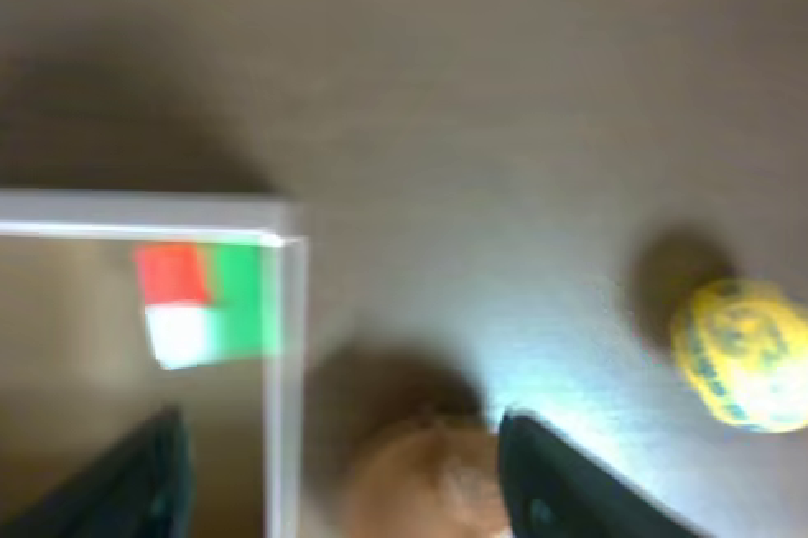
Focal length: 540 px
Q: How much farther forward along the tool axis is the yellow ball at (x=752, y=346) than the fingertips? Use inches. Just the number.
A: 5.3
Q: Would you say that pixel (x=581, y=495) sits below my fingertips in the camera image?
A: yes
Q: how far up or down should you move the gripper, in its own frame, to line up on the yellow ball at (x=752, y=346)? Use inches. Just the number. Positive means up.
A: -3.0
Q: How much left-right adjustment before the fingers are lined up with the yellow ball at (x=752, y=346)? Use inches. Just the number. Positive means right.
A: +7.4
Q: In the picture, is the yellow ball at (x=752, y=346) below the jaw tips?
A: no
